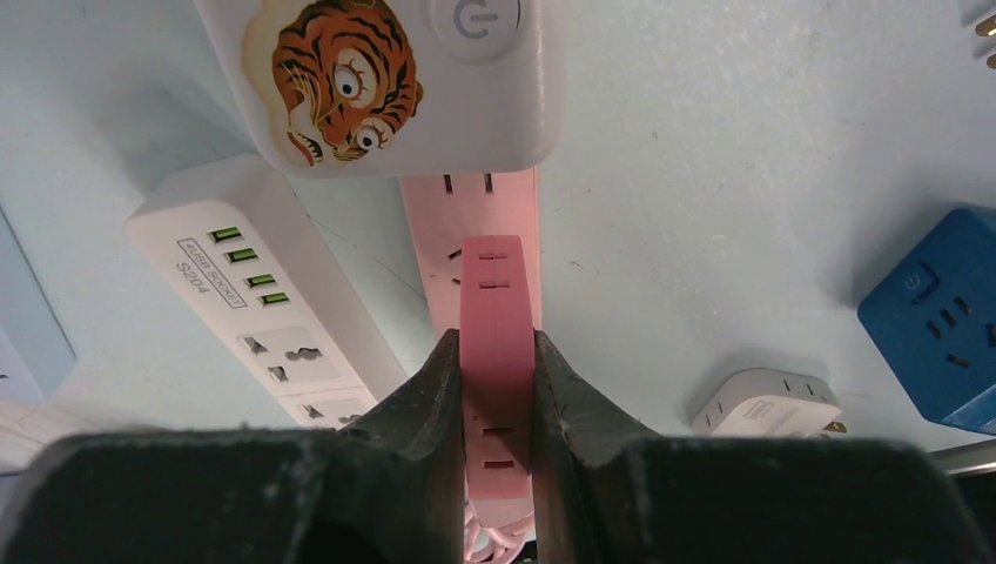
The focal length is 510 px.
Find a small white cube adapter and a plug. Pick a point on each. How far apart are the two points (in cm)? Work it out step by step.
Small white cube adapter: at (769, 402), depth ≈ 24.4 cm
Plug: at (928, 310), depth ≈ 18.8 cm
Offset across the image ≈ 5.6 cm
Depth offset = 24.4 - 18.8 = 5.6 cm
Distance = √(offset across the image² + depth offset²) = √(5.6² + 5.6²) = 7.9 cm
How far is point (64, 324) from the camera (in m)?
0.256
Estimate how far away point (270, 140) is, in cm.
8.8
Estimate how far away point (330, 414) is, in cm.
24.5
